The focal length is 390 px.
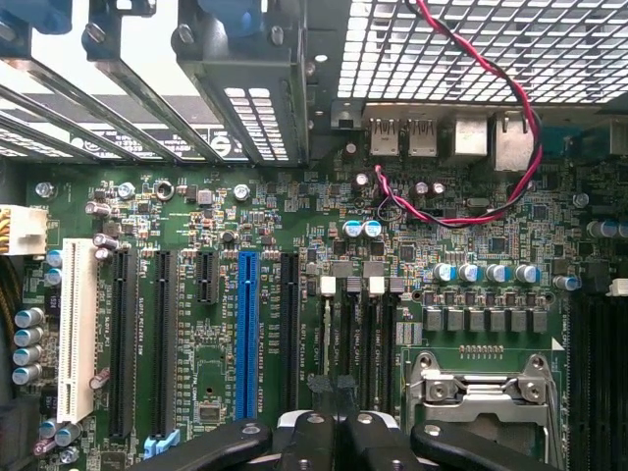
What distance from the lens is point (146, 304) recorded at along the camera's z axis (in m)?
0.194

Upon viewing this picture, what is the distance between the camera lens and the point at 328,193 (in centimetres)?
19.6

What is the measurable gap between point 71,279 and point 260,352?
3.81 inches

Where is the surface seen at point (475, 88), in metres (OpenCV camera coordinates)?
(0.062, -0.058, 0.147)

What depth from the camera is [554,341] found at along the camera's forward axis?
0.193 metres

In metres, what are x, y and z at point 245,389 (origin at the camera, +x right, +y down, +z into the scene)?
(-0.033, 0.072, 0.187)

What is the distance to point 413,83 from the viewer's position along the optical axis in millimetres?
144

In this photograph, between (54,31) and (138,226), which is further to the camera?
(138,226)

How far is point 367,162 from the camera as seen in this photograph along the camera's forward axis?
0.637 feet

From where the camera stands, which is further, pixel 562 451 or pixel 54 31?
pixel 562 451

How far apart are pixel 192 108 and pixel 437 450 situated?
6.80 inches

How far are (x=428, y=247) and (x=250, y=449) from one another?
0.139 meters

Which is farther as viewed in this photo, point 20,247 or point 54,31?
point 20,247

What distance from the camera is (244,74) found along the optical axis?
0.092 metres

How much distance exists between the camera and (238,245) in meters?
0.195

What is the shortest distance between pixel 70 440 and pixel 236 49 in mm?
198

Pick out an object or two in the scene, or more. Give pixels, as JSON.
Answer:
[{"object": "red-and-black wire", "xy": [525, 102]}]

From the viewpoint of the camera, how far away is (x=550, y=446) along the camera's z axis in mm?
189
